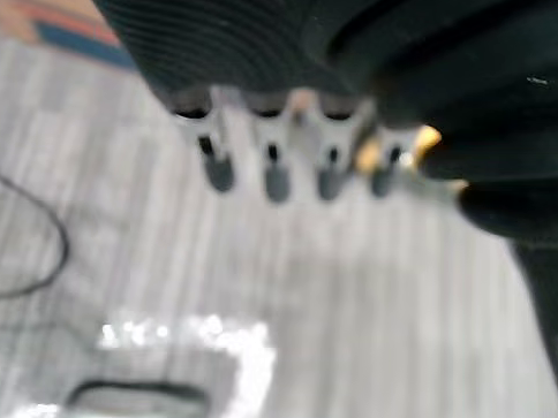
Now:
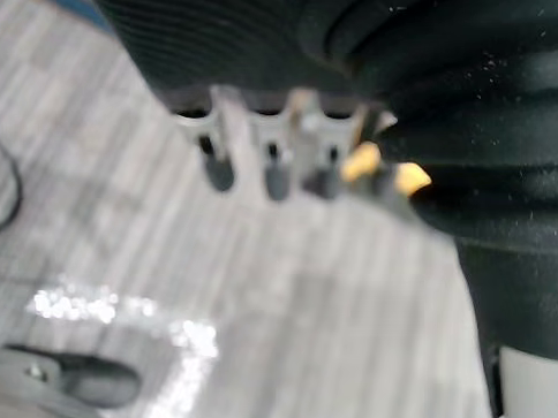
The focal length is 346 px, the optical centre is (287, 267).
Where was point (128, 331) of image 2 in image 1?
[191, 350]
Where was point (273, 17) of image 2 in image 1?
on the gripper
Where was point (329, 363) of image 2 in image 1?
[375, 347]
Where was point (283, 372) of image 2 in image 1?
[335, 363]
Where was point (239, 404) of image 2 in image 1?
[301, 400]
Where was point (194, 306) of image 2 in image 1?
[244, 315]
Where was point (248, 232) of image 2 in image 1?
[280, 236]
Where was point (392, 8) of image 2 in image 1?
on the gripper
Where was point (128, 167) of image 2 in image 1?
[159, 194]
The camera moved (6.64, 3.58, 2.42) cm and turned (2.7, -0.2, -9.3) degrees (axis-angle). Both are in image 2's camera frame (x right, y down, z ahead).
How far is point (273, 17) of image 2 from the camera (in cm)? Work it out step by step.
Match in image 1: it moves with the camera, so can't triangulate
Estimated depth ≈ 6.3 cm
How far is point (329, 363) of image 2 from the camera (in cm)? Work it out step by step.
Match in image 1: (375, 347)
Lens distortion: small
With the camera's turn undone = (375, 347) rotated by (-2.7, 0.2, 9.3) degrees = (362, 378)
Parallax in x = 362 - 329 = 33 px
Pixels from centre = 362 - 287 = 75 px
Depth = (focal length * move right - pixels from centre * move ahead) / parallax = (346 * 6.64 - 75 * 2.42) / 33 = (2297.44 - 181.5) / 33 = 2115.94 / 33 = 64.1 cm
